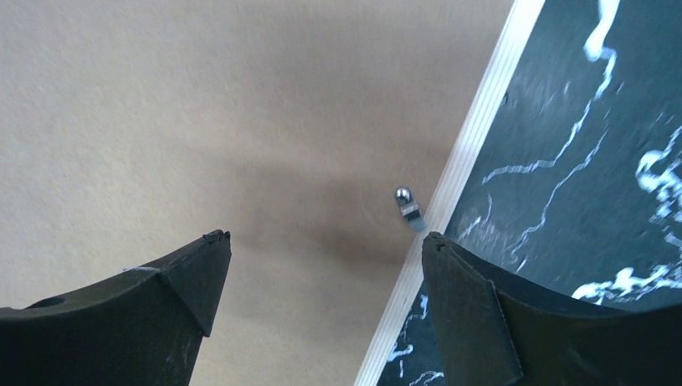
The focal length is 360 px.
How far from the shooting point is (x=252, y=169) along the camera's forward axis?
0.176 meters

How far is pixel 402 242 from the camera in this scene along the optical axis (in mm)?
172

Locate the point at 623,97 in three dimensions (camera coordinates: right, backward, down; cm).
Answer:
(12.1, -15.4, -4.1)

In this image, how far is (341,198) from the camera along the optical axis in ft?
0.564

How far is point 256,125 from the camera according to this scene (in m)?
0.172

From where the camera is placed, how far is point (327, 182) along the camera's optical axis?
0.171 metres

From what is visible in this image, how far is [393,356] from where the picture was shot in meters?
0.210

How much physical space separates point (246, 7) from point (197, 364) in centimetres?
19.4

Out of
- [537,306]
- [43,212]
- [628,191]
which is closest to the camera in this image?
[537,306]

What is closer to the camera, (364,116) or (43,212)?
(364,116)

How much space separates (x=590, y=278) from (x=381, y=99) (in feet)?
0.447

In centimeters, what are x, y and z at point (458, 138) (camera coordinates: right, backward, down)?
(5.2, -16.1, -2.4)

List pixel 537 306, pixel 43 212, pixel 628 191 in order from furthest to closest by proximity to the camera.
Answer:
pixel 43 212 → pixel 628 191 → pixel 537 306

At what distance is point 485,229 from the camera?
0.180 m

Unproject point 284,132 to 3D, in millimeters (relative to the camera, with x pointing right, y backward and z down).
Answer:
(-26, -171, -28)

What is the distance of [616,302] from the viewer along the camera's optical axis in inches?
7.04

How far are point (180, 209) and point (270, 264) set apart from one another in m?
0.054

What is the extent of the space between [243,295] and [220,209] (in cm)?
4.7

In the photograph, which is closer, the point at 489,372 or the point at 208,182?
the point at 489,372

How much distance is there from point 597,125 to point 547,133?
21mm

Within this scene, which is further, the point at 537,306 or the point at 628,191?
the point at 628,191

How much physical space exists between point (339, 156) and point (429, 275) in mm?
67

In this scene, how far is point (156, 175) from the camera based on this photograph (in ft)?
0.602
